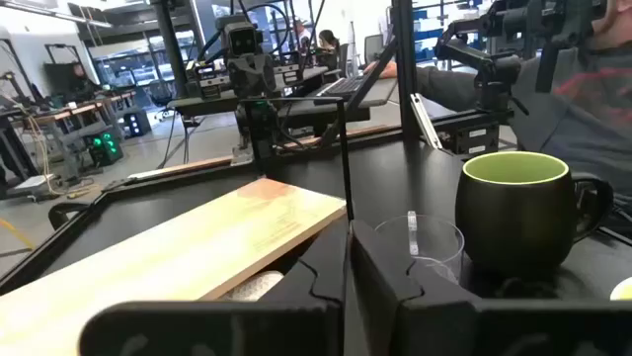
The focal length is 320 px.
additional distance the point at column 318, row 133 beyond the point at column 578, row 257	30in.
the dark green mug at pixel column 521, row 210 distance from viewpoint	11in.
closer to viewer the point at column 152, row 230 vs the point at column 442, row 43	The point at column 152, row 230.
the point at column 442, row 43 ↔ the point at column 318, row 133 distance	20in.
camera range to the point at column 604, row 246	13in.
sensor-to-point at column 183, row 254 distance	15in.
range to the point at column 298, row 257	16in.
